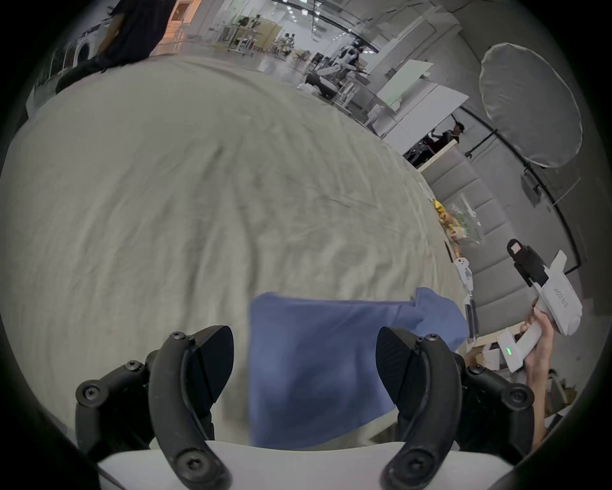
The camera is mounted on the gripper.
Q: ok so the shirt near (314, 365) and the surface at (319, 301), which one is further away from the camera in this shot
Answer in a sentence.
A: I think the surface at (319, 301).
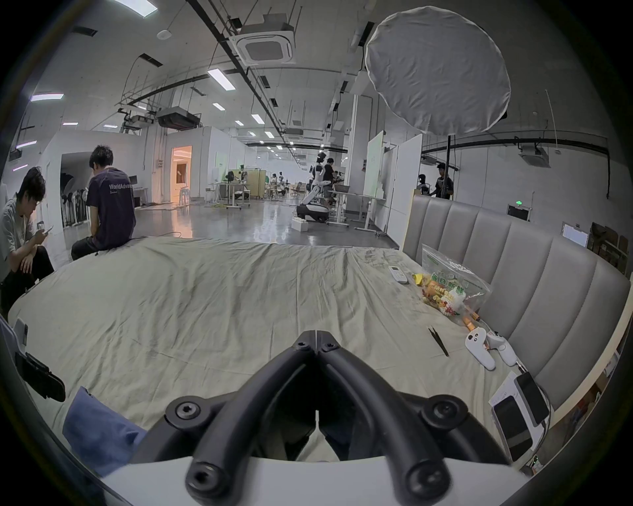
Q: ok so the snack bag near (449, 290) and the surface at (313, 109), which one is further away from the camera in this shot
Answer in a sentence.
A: I think the surface at (313, 109).
